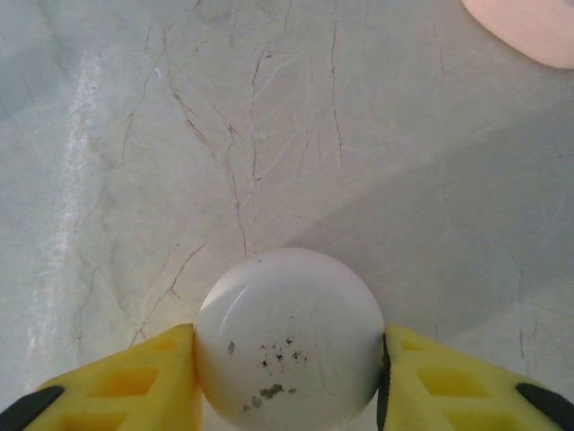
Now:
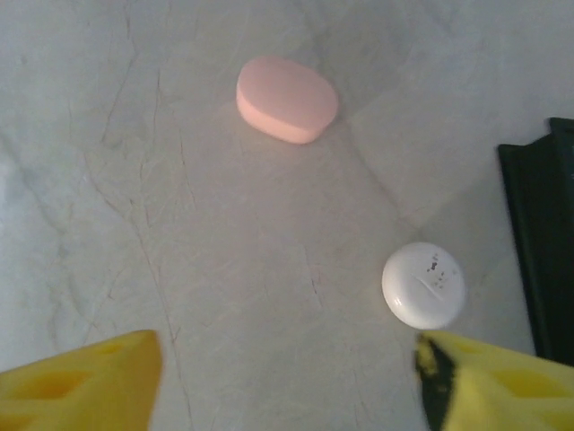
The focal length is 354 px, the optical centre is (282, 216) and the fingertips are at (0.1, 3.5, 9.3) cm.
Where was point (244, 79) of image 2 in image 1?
out of view
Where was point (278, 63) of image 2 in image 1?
out of view
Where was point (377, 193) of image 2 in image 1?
out of view
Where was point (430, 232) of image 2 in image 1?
out of view
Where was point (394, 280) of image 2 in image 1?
out of view
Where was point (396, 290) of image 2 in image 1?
out of view
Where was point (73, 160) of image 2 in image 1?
[141, 34]
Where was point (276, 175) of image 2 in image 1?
[496, 124]
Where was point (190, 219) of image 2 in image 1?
[328, 180]
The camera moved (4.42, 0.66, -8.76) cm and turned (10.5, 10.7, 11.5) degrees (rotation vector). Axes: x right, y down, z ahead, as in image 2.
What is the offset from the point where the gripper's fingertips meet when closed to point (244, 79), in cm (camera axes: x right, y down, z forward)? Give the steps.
Same point in image 1: out of view, so can't triangulate
Estimated depth ≈ 19.6 cm
Right of the camera = (x − centre x) × depth ÷ focal length = (244 − 282) × 19.6 ÷ 354 = -2.1 cm
Down from the camera = (y − centre y) × depth ÷ focal length = (79 − 216) × 19.6 ÷ 354 = -7.6 cm
Offset = (right, down, depth) − fingertips = (-2.1, -7.6, 19.6) − (0.1, 3.5, 9.3) = (-2.2, -11.1, 10.3) cm
Would the fingertips close on that exact spot? no
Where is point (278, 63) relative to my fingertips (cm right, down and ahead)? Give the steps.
Same point in image 1: out of view, so can't triangulate
Estimated depth ≈ 20.3 cm
Right of the camera = (x − centre x) × depth ÷ focal length = (278 − 282) × 20.3 ÷ 354 = -0.2 cm
Down from the camera = (y − centre y) × depth ÷ focal length = (63 − 216) × 20.3 ÷ 354 = -8.8 cm
Offset = (right, down, depth) − fingertips = (-0.2, -8.8, 20.3) − (0.1, 3.5, 9.3) = (-0.3, -12.3, 11.0) cm
Would the fingertips close on that exact spot? no
